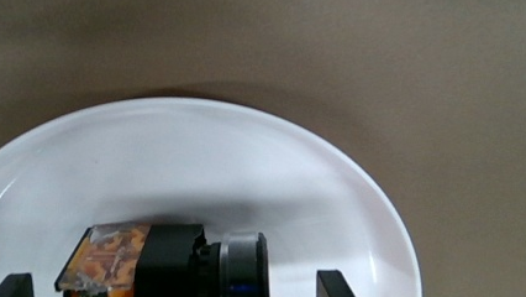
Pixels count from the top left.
**Question:** How far is the orange switch @ [167, 290] from me, looking through this camera, in mm?
**Answer:** 149

